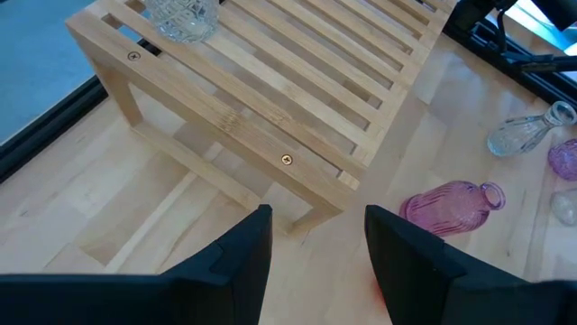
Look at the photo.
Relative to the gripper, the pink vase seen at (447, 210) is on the right.
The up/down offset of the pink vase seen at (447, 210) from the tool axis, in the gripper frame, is 110 millimetres down.
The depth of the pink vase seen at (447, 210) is 338 millimetres.
